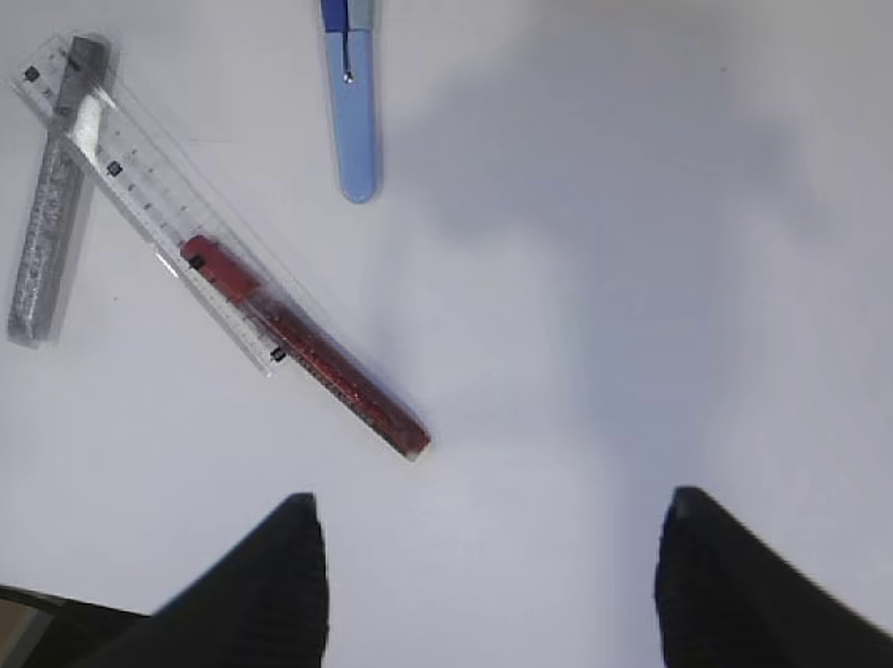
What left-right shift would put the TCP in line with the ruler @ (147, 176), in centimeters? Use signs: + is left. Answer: 13.9
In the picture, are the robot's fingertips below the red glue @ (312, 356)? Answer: yes
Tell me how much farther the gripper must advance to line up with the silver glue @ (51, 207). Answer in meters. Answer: 0.225
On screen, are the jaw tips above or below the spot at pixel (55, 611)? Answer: above
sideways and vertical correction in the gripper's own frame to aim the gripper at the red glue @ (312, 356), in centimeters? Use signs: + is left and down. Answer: (7.0, 6.3)
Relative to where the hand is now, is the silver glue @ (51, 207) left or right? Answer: left
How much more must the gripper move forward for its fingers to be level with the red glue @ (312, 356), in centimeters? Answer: 19.6
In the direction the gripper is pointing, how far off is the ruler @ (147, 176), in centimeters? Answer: 23.3
